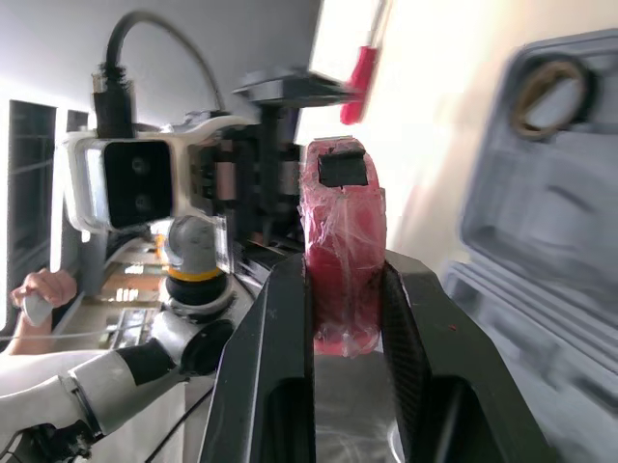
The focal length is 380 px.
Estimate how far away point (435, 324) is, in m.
0.065
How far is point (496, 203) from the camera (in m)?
0.229
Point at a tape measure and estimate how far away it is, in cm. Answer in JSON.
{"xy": [343, 261], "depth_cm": 8.3}
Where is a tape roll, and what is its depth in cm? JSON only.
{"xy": [546, 96], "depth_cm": 20.0}
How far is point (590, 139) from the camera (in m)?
0.176
